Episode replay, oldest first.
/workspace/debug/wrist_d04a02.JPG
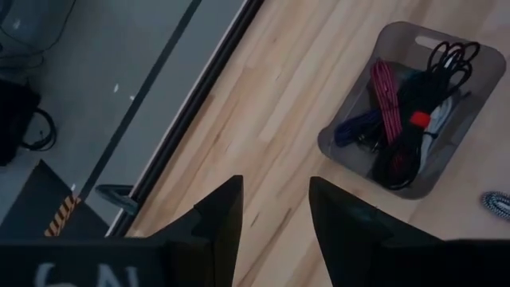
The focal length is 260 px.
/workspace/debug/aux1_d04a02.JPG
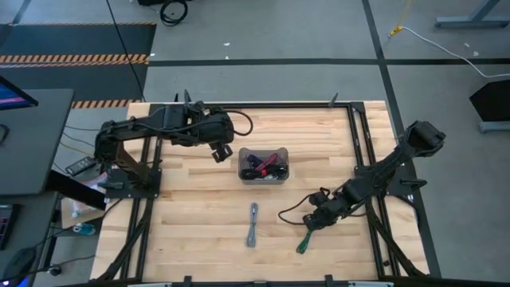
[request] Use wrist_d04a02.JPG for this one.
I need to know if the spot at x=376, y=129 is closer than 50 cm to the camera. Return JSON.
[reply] {"estimate": true}
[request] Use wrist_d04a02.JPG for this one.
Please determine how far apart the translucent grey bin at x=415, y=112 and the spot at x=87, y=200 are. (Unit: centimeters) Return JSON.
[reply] {"estimate_cm": 193.0}
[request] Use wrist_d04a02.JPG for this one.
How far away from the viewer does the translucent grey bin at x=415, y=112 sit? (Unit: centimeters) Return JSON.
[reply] {"estimate_cm": 32.5}
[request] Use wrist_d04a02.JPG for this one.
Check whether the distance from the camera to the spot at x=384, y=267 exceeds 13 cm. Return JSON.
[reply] {"estimate": false}
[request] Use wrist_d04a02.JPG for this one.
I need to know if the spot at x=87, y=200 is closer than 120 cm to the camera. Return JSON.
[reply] {"estimate": false}
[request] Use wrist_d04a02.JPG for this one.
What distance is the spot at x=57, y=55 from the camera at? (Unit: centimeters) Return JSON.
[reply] {"estimate_cm": 207.5}
